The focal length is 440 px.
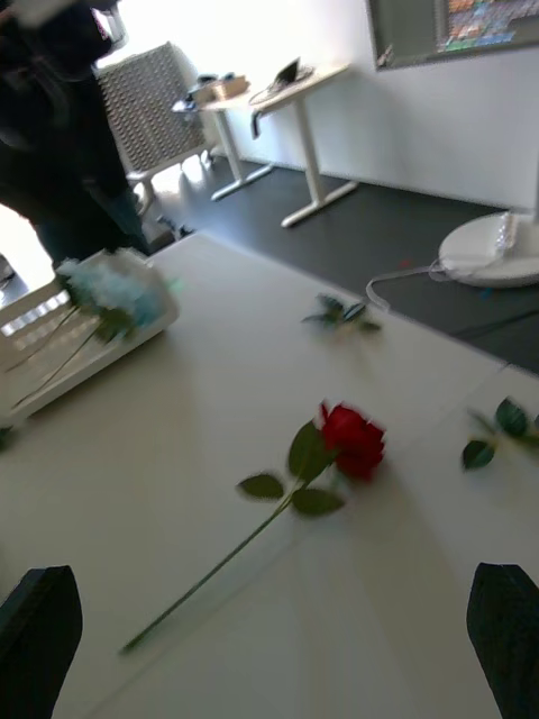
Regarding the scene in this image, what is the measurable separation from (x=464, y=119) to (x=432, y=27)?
0.632 m

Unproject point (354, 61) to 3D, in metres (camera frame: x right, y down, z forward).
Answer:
(0.485, -1.612, 2.346)

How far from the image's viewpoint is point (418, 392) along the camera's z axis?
0.550 metres

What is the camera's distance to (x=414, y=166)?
245.3cm

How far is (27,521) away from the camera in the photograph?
0.585 meters

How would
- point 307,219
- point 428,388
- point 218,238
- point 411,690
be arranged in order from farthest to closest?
point 307,219, point 218,238, point 428,388, point 411,690

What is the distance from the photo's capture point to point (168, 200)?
3955 millimetres

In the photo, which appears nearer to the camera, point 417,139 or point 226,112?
point 417,139

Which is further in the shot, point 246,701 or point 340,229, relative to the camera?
point 340,229

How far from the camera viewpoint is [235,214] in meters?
3.234

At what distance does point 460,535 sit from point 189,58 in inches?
168.73

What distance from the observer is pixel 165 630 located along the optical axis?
1.391ft

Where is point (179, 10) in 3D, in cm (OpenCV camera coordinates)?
(-64.9, -268.3, 333.8)

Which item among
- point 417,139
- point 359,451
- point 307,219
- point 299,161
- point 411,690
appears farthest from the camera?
point 299,161

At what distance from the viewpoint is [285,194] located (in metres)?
3.187

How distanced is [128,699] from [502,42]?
6.291 feet

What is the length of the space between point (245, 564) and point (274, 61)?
3.236 m

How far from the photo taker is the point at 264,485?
0.452m

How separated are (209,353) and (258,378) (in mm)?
123

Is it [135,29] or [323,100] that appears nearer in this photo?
[323,100]

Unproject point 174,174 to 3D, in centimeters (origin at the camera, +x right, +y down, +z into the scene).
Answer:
(-91.8, -191.7, 451.8)

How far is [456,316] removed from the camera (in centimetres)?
171.6

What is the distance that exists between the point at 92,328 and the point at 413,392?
66.1 cm
